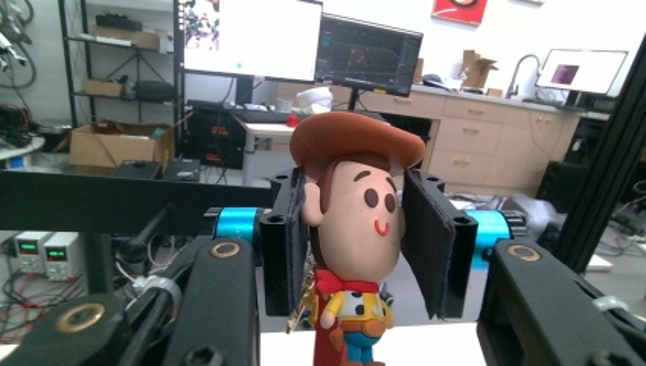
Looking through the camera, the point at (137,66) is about 2.619 metres away.
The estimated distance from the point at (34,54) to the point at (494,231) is 3.300 metres.
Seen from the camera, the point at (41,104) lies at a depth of 2.494 metres.
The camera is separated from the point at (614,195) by 1.023 metres.
